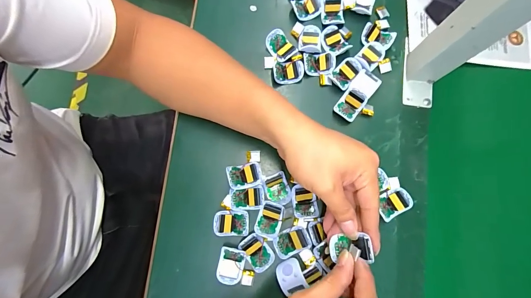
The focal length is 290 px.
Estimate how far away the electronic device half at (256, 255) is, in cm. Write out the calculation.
Endpoints: (246, 237), (268, 267)
True size ~ 4.6 cm
Size in the image = sqrt((268 - 246)**2 + (267 - 237)**2) = 37 px
Depth = focal length * true size / size in the image = 290 * 4.6 / 37 = 36.1 cm
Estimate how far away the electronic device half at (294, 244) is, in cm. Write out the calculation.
Endpoints: (275, 249), (307, 233)
True size ~ 4.4 cm
Size in the image = sqrt((307 - 275)**2 + (249 - 233)**2) = 36 px
Depth = focal length * true size / size in the image = 290 * 4.4 / 36 = 35.4 cm
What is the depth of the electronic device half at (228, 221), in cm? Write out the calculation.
Endpoints: (213, 223), (248, 223)
True size ~ 4.4 cm
Size in the image = 248 - 213 = 35 px
Depth = focal length * true size / size in the image = 290 * 4.4 / 35 = 36.5 cm
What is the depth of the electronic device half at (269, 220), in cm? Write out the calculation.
Endpoints: (275, 202), (263, 236)
True size ~ 4.4 cm
Size in the image = sqrt((275 - 263)**2 + (236 - 202)**2) = 36 px
Depth = focal length * true size / size in the image = 290 * 4.4 / 36 = 35.4 cm
